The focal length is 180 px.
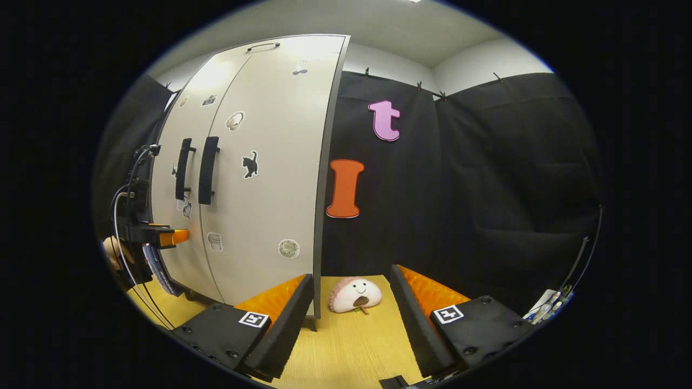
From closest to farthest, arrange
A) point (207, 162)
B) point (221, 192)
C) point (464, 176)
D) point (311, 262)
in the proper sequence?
point (207, 162) < point (221, 192) < point (311, 262) < point (464, 176)

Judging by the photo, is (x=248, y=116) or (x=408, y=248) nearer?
(x=248, y=116)

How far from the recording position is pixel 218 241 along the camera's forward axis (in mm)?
296

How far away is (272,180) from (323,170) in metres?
0.105

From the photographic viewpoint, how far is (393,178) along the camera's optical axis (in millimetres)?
886

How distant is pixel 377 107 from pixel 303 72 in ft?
2.202

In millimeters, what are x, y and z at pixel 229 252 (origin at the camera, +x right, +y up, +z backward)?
(-262, -136, -302)

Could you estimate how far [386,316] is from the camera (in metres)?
0.491

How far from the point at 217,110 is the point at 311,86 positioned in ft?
0.785

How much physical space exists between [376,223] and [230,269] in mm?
719

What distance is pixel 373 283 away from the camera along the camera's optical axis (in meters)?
0.598

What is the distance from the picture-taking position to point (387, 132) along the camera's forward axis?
0.877 m

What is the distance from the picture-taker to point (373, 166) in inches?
34.25

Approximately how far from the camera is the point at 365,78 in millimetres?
853

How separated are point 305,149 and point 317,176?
6.9 cm

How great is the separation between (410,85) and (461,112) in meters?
0.421

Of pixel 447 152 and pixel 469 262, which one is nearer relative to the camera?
pixel 469 262

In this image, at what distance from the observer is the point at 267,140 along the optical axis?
0.304 m

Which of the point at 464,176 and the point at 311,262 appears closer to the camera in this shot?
the point at 311,262

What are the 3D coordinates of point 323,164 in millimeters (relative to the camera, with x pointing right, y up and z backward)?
(-49, 80, -344)

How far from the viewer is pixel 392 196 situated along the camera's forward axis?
2.910 feet

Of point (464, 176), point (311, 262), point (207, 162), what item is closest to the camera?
point (207, 162)

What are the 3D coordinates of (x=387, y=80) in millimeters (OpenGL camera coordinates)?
(272, 905, -880)
